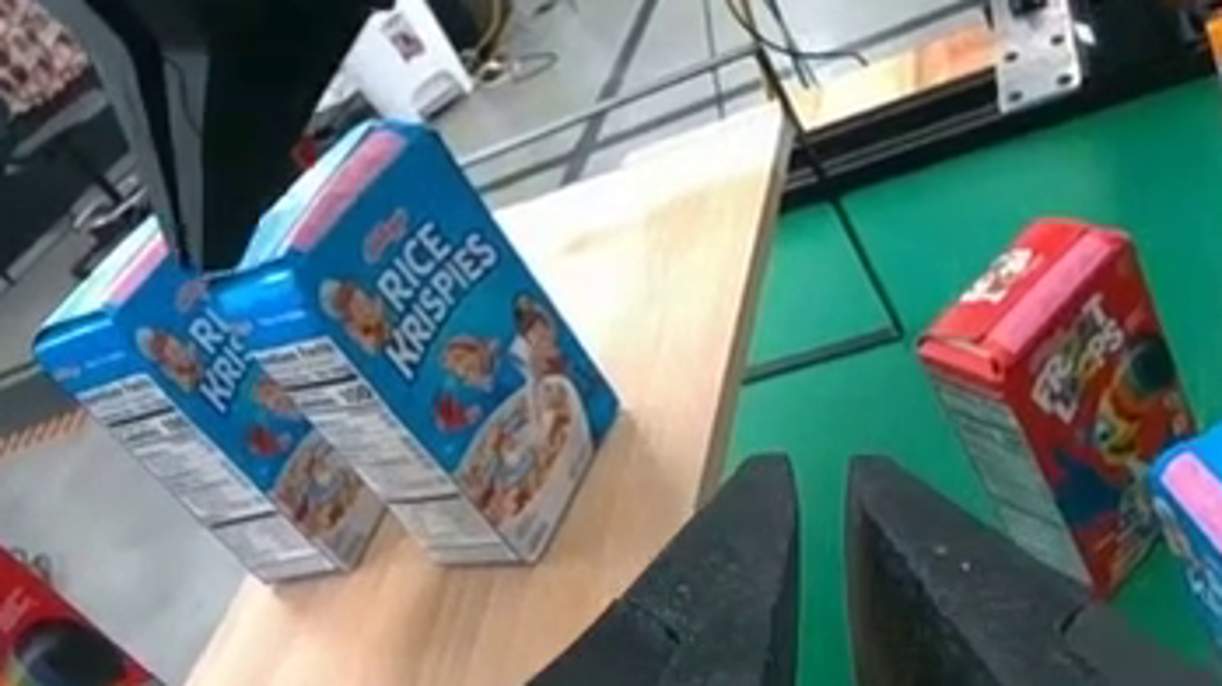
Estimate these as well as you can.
Input: How wide should I open the fingers to get around the red cereal box at (x=1045, y=351)?
[A] 8 centimetres
[B] 19 centimetres
[C] 12 centimetres
Output: [A]
Input: How far apart are the red cereal box at (x=1045, y=351) and the blue cereal box at (x=414, y=344) in real space, point to point?
[A] 20 centimetres
[B] 10 centimetres
[C] 5 centimetres
Output: [A]
